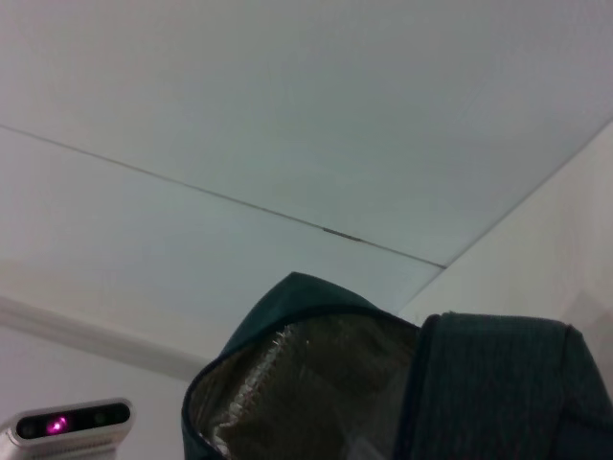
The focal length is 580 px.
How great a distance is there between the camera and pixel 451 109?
0.42m

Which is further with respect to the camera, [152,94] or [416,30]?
[152,94]

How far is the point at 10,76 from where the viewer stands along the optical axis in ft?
1.56

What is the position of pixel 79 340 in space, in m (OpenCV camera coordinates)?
(-0.500, 0.234, 1.256)

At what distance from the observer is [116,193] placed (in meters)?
0.62

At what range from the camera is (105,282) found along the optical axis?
87.5 centimetres

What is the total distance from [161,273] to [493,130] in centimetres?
51.5

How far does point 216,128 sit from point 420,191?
18.4cm

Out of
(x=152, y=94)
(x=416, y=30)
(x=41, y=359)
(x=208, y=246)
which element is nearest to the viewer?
(x=416, y=30)

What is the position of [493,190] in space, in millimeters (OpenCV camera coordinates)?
(152, -35, 491)

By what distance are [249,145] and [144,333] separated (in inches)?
26.65

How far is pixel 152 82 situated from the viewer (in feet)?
1.48

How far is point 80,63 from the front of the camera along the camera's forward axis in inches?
17.56

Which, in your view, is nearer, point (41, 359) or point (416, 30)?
point (416, 30)

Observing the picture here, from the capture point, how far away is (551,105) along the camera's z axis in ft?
1.33

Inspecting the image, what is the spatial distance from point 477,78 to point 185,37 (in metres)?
0.20

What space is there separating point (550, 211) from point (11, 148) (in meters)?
0.51

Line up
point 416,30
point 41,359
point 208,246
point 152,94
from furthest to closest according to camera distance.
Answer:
1. point 41,359
2. point 208,246
3. point 152,94
4. point 416,30

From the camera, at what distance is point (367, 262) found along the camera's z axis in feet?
2.09

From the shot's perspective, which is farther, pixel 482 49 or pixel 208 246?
pixel 208 246

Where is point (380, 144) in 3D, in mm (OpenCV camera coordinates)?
(54, -70, 466)

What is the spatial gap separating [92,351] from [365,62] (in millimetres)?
1069

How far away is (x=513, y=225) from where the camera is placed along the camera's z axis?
522mm
